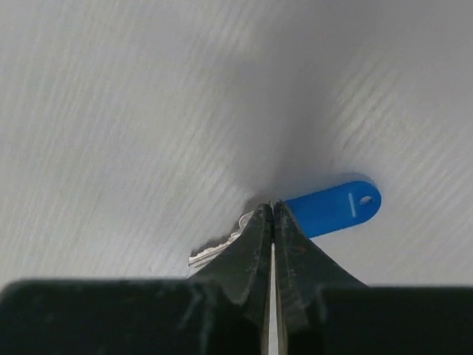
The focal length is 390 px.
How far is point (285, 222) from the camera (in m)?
0.118
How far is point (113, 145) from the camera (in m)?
0.152
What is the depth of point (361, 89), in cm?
13.8
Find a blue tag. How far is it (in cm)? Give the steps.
Pixel: (338, 208)
Edge pixels: (330, 188), (341, 229)
Apparent span = √((341 − 330)² + (229 − 188)²) = 42 px
True span ≈ 1.8 cm
Depth = focal length × true span ÷ apparent span = 390 × 1.8 ÷ 42 = 16.7 cm
